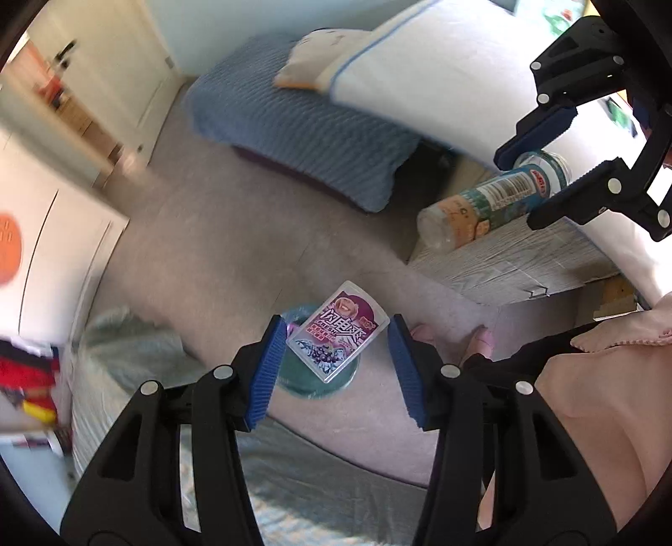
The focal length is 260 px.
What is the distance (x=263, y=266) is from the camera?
932 millimetres

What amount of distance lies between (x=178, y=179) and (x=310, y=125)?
35.21 inches

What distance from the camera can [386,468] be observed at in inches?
28.37

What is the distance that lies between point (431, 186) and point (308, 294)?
2.116 ft

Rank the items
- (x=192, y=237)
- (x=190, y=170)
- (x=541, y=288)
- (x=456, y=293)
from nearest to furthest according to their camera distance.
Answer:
1. (x=541, y=288)
2. (x=456, y=293)
3. (x=192, y=237)
4. (x=190, y=170)

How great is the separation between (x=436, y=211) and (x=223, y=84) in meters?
0.88

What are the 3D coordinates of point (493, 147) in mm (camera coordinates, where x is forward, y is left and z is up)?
(178, -134, 101)

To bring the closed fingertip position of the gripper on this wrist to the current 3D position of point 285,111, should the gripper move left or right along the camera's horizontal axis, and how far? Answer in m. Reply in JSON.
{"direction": "left", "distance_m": 0.137}

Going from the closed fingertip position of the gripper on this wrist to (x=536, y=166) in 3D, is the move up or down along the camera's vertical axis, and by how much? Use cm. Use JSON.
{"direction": "up", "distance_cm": 7.9}

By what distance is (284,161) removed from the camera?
0.78 m

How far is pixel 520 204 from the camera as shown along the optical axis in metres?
0.08

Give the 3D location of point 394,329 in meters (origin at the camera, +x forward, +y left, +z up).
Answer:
(0.111, -0.025, -0.029)

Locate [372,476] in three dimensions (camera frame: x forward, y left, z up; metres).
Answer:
(0.659, -0.115, -0.723)

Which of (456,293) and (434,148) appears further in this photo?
(434,148)

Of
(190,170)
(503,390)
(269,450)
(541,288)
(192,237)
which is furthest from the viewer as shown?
(190,170)

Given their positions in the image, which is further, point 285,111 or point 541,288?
point 285,111

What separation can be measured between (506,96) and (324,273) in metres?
0.79

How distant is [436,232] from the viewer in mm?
86

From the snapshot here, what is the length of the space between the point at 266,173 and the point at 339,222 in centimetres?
39.6

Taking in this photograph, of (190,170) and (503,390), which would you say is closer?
(503,390)

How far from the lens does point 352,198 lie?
2.471 ft

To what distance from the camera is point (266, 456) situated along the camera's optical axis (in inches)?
21.35

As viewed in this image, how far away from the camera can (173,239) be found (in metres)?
0.99

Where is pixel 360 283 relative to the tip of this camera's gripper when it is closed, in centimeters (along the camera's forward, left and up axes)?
(76.9, -7.8, -3.4)

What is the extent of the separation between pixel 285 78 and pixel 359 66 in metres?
0.48

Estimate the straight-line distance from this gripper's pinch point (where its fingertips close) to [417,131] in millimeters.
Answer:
178

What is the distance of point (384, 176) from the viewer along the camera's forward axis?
586 millimetres
